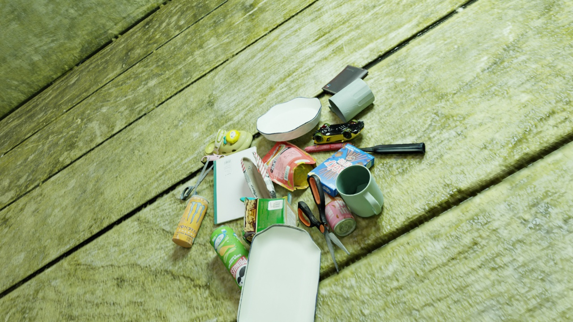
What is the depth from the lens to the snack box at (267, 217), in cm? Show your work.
Edges: (243, 219), (296, 219)
Actual span across the view ≈ 12.9 cm
Span in pixels = 296 - 243 = 53 px
Focal length ≈ 410 px
Distance from the camera = focal length * actual span / span in pixels = 410 * 12.9 / 53 = 99.8 cm
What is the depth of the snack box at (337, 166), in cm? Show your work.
Edges: (324, 190), (369, 154)
Actual span across the view ≈ 14.4 cm
Span in pixels = sqrt((369 - 324)^2 + (190 - 154)^2) = 58 px
Distance from the camera = focal length * actual span / span in pixels = 410 * 14.4 / 58 = 101.8 cm
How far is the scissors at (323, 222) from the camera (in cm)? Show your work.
Edges: (312, 174), (338, 271)
Actual span across the view ≈ 23.0 cm
Span in pixels = sqrt((338 - 312)^2 + (271 - 174)^2) = 100 px
Distance from the camera = focal length * actual span / span in pixels = 410 * 23.0 / 100 = 94.3 cm
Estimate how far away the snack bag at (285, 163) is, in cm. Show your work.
Edges: (262, 158), (308, 184)
Actual span across the view ≈ 14.8 cm
Span in pixels = sqrt((308 - 262)^2 + (184 - 158)^2) = 53 px
Distance from the camera = focal length * actual span / span in pixels = 410 * 14.8 / 53 = 114.5 cm
